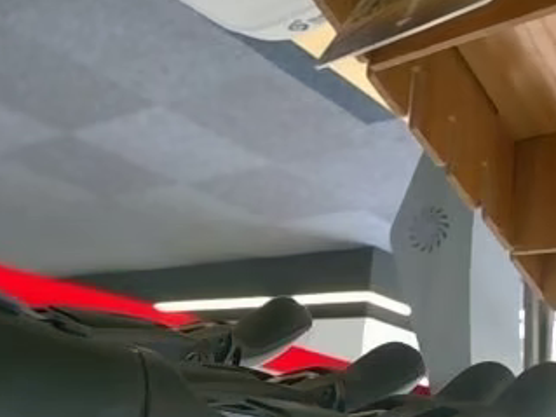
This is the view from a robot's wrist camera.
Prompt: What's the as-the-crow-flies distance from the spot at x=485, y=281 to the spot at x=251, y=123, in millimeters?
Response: They're about 1158 mm apart.

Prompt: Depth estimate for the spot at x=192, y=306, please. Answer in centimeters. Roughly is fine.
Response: About 380 cm from the camera.

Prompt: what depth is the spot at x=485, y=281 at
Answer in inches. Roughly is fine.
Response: Somewhere near 55 in.

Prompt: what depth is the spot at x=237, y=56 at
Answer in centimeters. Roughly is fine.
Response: That's 203 cm.

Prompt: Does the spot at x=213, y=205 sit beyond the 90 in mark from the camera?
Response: yes

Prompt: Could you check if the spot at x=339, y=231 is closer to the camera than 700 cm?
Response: yes

